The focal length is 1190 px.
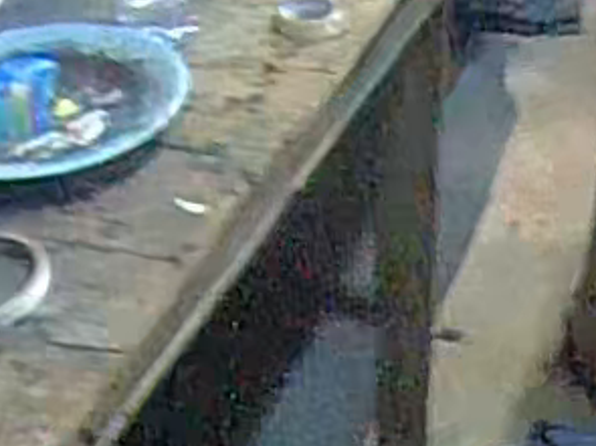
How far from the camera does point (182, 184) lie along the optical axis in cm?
74.9

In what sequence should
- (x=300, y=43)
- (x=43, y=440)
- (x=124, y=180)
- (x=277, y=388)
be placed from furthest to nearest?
1. (x=277, y=388)
2. (x=300, y=43)
3. (x=124, y=180)
4. (x=43, y=440)

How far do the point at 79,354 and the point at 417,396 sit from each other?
1074mm

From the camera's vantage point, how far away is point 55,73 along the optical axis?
0.856 meters

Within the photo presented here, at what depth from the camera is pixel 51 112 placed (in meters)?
0.828

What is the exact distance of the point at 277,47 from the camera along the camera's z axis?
2.988 feet

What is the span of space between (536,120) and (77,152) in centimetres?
128.9

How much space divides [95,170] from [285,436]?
0.929m

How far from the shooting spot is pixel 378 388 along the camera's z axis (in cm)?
165.5

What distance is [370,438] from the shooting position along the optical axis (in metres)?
1.619

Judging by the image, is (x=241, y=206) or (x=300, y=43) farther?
(x=300, y=43)

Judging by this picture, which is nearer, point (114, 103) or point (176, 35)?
point (114, 103)

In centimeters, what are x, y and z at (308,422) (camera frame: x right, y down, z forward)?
(1.4, 27.5, 163.3)

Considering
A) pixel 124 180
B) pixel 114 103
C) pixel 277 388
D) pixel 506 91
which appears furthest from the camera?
pixel 506 91

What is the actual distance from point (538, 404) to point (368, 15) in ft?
3.053

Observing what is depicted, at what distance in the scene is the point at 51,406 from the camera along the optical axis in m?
0.607

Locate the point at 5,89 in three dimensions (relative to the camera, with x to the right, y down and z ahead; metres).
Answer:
(-0.203, -0.093, 0.840)

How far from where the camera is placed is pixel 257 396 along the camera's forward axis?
155.9 centimetres

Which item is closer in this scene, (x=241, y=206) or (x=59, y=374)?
(x=59, y=374)

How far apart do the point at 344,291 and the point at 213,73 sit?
811mm

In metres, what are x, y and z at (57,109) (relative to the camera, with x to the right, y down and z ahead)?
(-0.165, -0.078, 0.830)

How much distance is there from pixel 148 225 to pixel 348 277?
3.135 feet

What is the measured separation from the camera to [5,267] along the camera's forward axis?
679 millimetres
